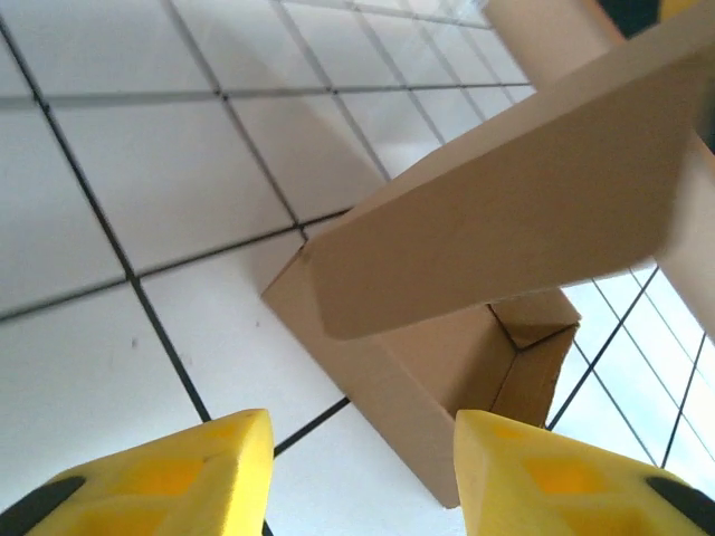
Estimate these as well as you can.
the paper box @ (552, 195) separation from fingertips ... 75 millimeters
